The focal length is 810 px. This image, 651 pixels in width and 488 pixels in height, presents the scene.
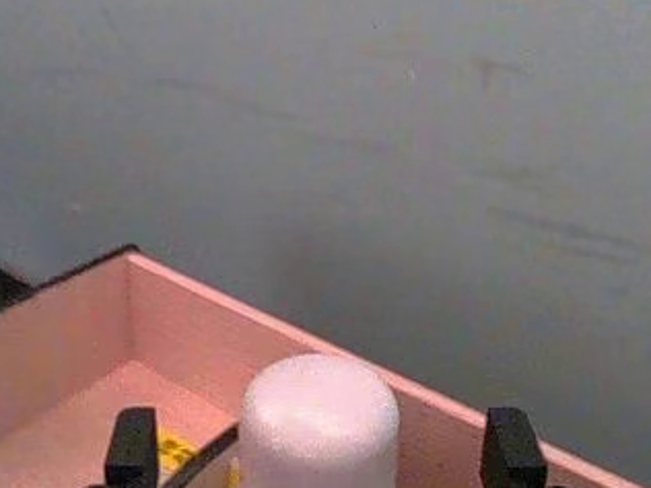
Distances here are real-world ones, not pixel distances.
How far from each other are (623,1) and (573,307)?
0.405 ft

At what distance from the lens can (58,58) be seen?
473mm

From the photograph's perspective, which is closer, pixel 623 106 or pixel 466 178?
pixel 623 106

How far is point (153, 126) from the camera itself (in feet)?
1.462

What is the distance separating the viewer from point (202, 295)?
0.322 metres

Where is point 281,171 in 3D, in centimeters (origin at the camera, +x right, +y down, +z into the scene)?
(-2.2, -3.6, 40.1)

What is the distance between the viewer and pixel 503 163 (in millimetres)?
329

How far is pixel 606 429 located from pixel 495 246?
0.290 feet

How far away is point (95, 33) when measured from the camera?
17.50 inches

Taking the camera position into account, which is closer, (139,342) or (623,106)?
(623,106)

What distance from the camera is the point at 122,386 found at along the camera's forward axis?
0.353 meters

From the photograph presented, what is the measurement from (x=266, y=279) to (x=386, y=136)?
0.390 feet

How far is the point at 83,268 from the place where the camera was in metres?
0.331

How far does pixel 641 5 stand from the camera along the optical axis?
0.900 feet

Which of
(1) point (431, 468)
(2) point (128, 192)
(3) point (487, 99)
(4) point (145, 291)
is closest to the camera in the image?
(1) point (431, 468)

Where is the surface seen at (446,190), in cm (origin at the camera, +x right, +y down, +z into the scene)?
(5.1, -2.3, 34.9)

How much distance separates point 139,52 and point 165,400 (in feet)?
0.631

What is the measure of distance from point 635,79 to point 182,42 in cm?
22.4

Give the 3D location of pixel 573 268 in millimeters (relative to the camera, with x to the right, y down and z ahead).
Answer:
(98, 9, 329)

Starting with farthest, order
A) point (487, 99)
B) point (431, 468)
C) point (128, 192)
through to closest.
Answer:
1. point (128, 192)
2. point (487, 99)
3. point (431, 468)

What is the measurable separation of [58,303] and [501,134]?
189 mm

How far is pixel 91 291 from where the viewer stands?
0.335 metres

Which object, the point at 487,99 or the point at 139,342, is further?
the point at 139,342
